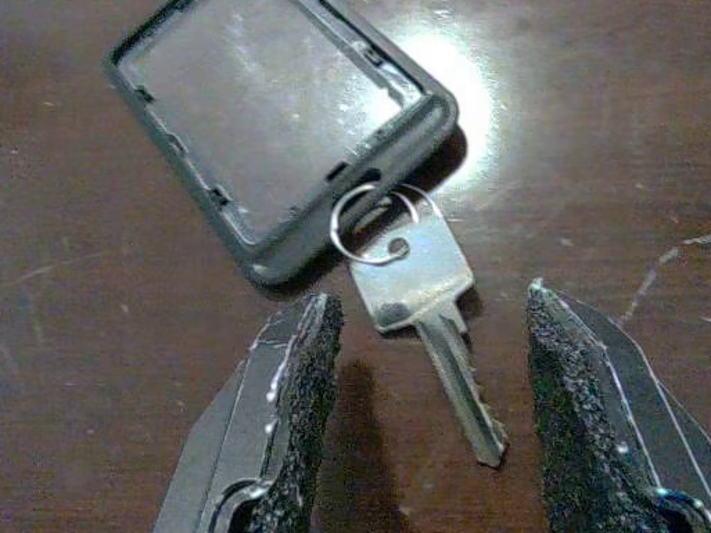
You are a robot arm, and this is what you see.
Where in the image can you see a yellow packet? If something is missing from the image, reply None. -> None
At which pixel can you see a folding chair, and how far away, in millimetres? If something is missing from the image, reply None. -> None
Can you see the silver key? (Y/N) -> Y.
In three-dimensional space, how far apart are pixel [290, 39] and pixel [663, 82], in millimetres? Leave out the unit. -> 102
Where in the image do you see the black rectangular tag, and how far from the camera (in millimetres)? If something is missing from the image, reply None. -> [277, 105], 159 mm
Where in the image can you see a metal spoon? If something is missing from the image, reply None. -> None
